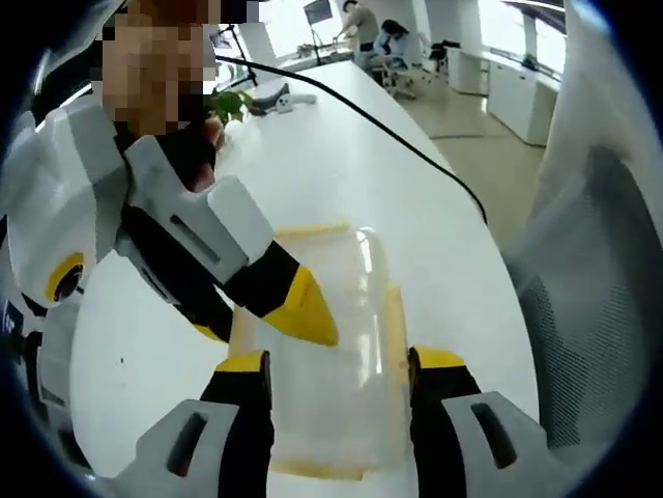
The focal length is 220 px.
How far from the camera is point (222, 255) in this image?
7.1 cm

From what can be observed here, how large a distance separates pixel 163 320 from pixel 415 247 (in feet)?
1.205

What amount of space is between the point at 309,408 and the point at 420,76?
15.679 feet

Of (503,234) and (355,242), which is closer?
(355,242)

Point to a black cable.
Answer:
(393, 134)

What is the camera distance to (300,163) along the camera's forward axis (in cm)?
37.5

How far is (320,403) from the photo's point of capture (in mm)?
160

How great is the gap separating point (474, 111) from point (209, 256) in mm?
3102

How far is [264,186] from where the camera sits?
1.178 feet

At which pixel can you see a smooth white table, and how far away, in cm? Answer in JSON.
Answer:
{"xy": [342, 166], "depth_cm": 34.2}

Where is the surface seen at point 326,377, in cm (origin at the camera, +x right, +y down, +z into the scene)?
(-0.9, 11.4, 17.4)

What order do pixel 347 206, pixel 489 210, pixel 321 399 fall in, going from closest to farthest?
pixel 321 399
pixel 347 206
pixel 489 210

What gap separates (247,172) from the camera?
407 mm

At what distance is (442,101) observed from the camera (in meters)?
2.191

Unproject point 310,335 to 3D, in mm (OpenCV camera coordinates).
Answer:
(-13, 43, 104)

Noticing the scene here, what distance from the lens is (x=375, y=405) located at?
0.151 metres

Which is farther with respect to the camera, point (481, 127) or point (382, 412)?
point (481, 127)

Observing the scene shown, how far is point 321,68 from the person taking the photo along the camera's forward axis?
1089 millimetres

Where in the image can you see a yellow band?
(305, 230)

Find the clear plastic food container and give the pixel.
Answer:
(315, 353)

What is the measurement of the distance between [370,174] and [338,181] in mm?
49
